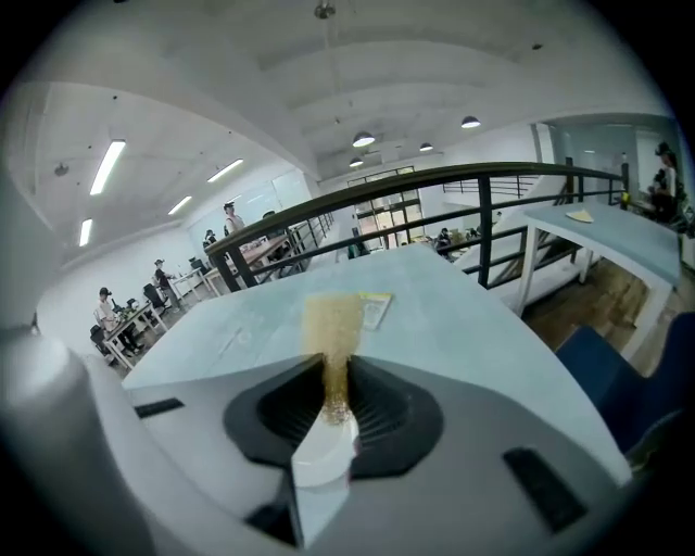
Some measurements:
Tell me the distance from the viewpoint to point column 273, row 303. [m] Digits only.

0.508

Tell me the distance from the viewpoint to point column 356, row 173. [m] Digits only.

5.634

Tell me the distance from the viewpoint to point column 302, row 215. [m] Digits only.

0.723

